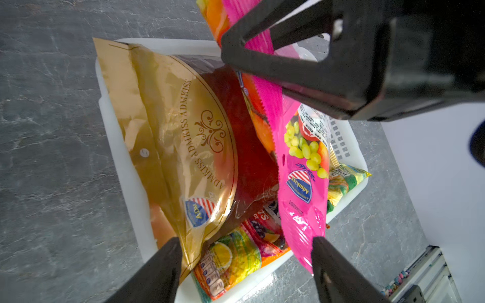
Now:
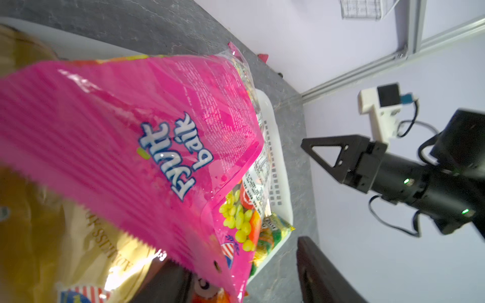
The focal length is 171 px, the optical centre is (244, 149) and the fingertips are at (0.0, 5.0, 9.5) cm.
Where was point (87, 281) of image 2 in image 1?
[199, 194]
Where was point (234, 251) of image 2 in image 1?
[309, 178]
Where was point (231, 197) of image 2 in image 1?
[290, 128]
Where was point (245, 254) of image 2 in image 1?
[320, 180]
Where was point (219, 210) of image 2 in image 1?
[284, 138]
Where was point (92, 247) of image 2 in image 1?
[196, 171]
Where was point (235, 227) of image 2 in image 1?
[303, 157]
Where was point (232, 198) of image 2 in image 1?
[292, 129]
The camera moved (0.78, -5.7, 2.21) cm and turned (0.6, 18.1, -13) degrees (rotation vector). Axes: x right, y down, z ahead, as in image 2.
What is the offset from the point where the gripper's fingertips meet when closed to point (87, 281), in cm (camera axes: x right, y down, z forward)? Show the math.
In image 1: (199, 194)
Lens distortion: small
Corrected for the turn = (199, 194) rotated by (-0.6, -18.1, 13) degrees = (122, 183)
Disparity in y = 183 - 281 = -98 px
Pixels from centre = 183 - 149 = 34 px
Depth = (focal length · move down - pixels from centre · move ahead) / disparity = (171 · (-5.7) - 34 · 2.21) / (-98) = (-974.7 - 75.14) / (-98) = -1049.84 / (-98) = 10.7 cm
Right of the camera ≈ -9.9 cm
Down from the camera ≈ 7.8 cm
Offset = (right, down, depth) - fingertips = (-9.9, 7.8, 10.7) - (0.0, 5.0, 9.5) = (-9.9, 2.8, 1.2) cm
Between the fingers? no
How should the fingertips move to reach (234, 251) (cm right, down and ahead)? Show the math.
In image 1: (309, 178)
Lens distortion: small
Corrected for the turn = (309, 178) rotated by (-0.6, -18.1, 13) degrees = (245, 185)
Disparity in y = 185 - 251 = -66 px
Pixels from centre = 185 - 149 = 36 px
Depth = (focal length · move down - pixels from centre · move ahead) / disparity = (171 · (-5.7) - 36 · 2.21) / (-66) = (-974.7 - 79.56) / (-66) = -1054.26 / (-66) = 16.0 cm
Right of the camera ≈ -0.9 cm
Down from the camera ≈ 9.1 cm
Offset = (right, down, depth) - fingertips = (-0.9, 9.1, 16.0) - (0.0, 5.0, 9.5) = (-0.9, 4.1, 6.5) cm
Between the fingers? no
